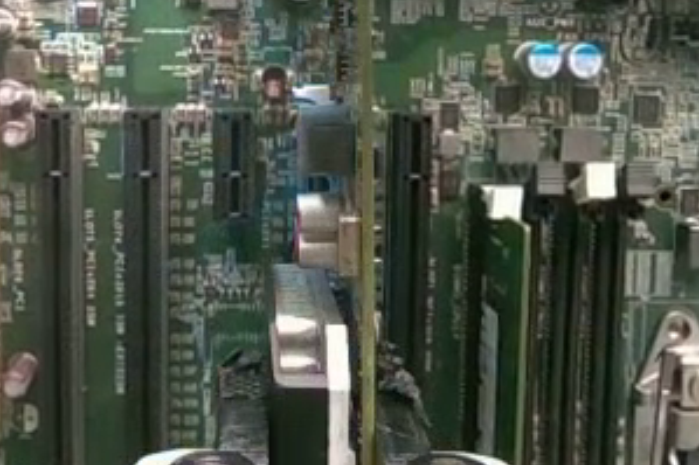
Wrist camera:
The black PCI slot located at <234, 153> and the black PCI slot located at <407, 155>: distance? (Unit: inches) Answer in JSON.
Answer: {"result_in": 1.5}
